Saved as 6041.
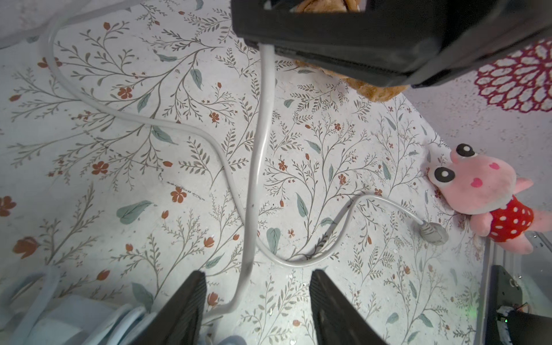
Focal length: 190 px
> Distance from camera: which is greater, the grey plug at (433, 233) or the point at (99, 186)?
the grey plug at (433, 233)
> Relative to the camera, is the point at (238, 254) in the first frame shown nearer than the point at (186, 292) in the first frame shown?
no
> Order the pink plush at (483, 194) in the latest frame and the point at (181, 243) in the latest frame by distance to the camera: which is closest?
the point at (181, 243) in the latest frame
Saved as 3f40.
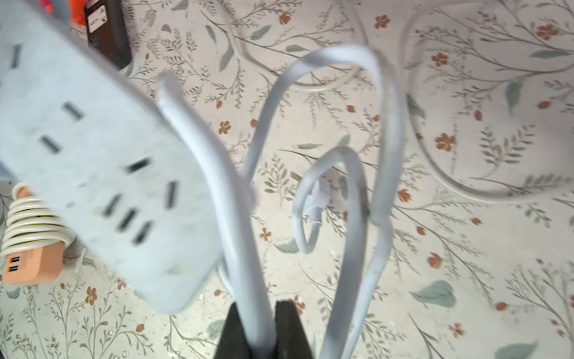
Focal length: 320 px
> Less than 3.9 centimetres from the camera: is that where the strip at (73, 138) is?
no
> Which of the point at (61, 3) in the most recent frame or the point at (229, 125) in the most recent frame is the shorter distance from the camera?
the point at (61, 3) in the most recent frame
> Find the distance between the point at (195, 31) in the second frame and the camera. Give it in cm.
42.4 centimetres
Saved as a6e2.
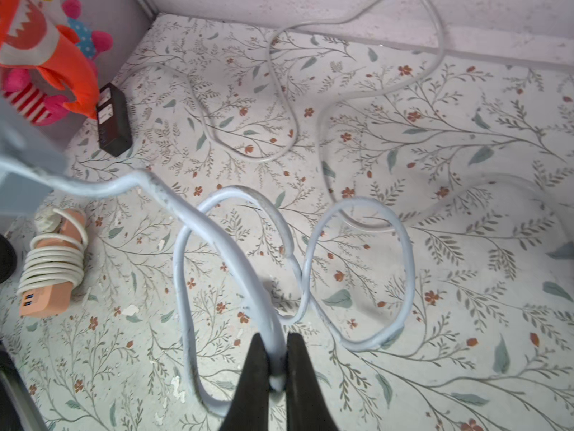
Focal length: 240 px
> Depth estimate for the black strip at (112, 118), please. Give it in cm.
46.0 centimetres
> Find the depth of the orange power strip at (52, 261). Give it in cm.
35.6 centimetres
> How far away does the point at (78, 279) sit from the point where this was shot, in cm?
38.1 centimetres
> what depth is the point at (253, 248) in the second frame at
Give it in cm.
8.4 centimetres
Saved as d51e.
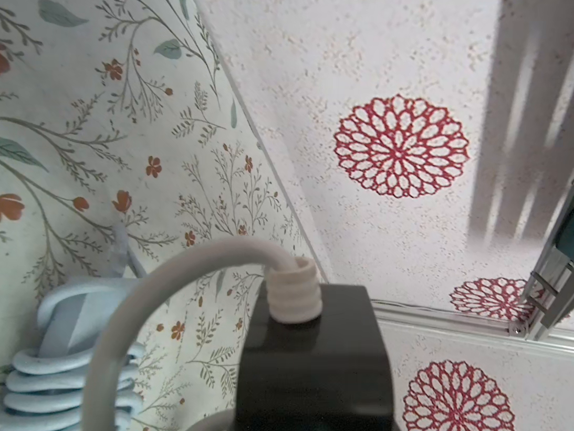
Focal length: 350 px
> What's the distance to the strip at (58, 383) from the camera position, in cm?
18.5 centimetres
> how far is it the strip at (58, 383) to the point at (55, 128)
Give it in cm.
13.4 centimetres
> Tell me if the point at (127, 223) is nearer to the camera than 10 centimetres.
no
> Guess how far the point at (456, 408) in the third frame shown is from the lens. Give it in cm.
23.5 centimetres
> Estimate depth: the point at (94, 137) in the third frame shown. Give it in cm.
51.1 centimetres
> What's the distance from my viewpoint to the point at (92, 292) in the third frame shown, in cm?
38.6 centimetres
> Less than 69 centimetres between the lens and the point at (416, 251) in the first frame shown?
yes
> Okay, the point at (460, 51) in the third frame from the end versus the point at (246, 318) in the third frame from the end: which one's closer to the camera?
the point at (246, 318) in the third frame from the end
